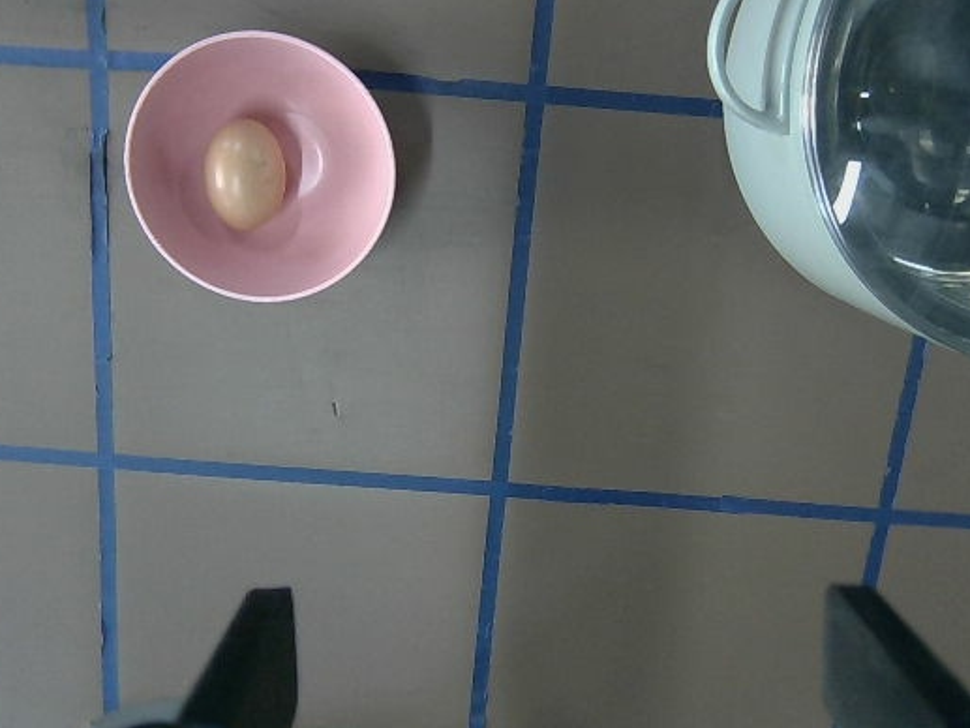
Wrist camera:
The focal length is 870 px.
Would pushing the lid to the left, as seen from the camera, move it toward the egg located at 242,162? Yes.
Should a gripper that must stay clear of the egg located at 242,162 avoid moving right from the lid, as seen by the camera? No.
